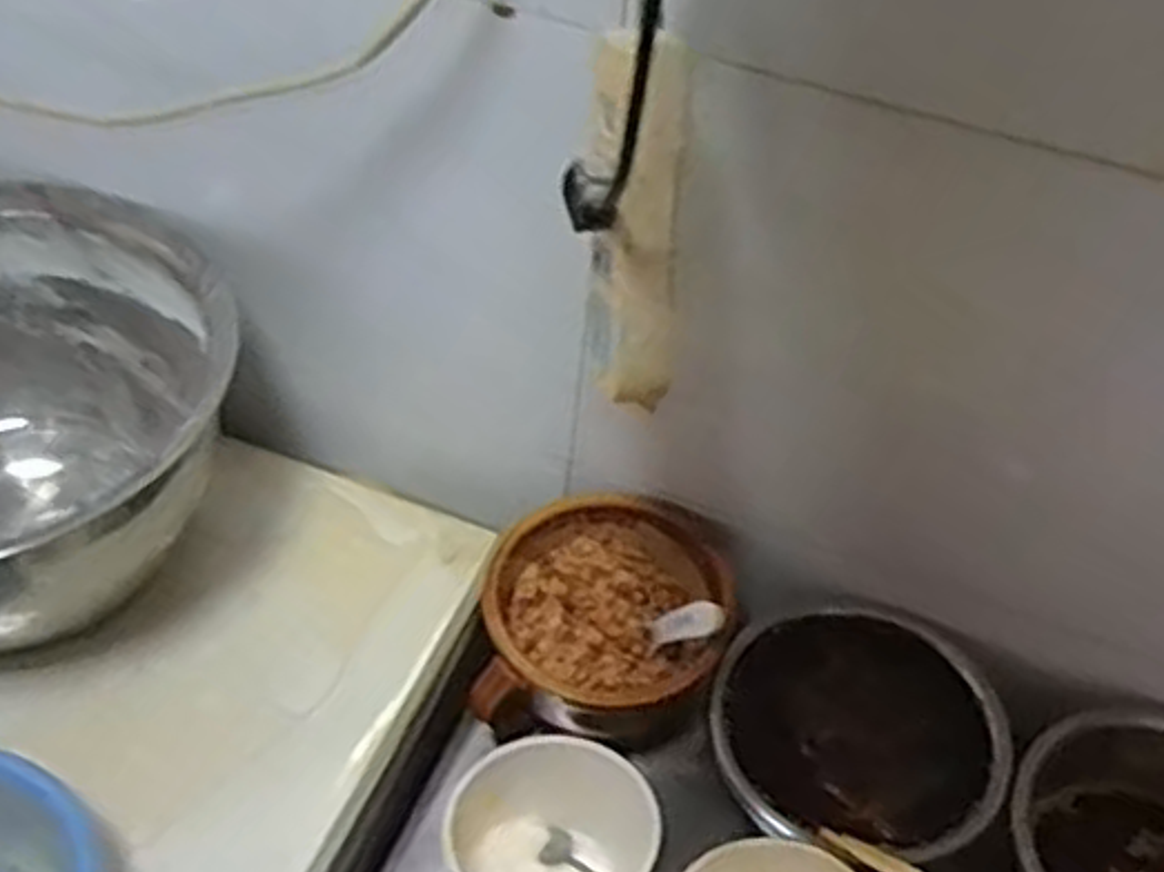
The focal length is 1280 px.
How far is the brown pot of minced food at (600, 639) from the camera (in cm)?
81.5
